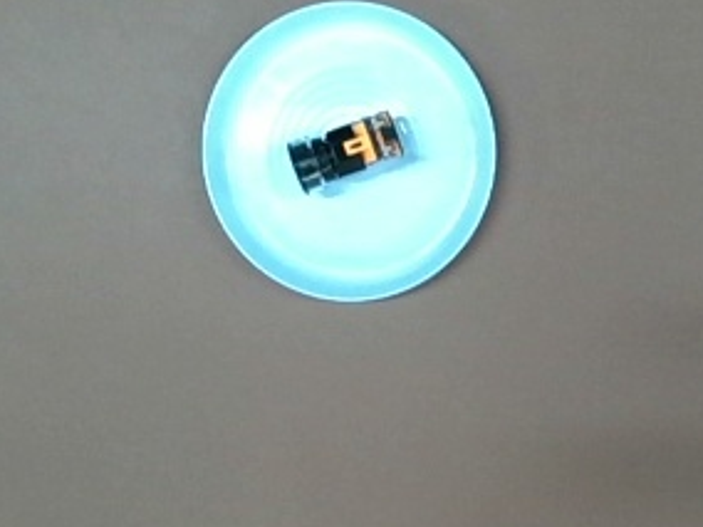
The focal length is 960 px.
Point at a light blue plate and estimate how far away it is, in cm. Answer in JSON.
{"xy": [330, 65], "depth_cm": 60.2}
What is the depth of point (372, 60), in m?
0.60
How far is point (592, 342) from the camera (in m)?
0.63
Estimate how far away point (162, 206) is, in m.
0.63
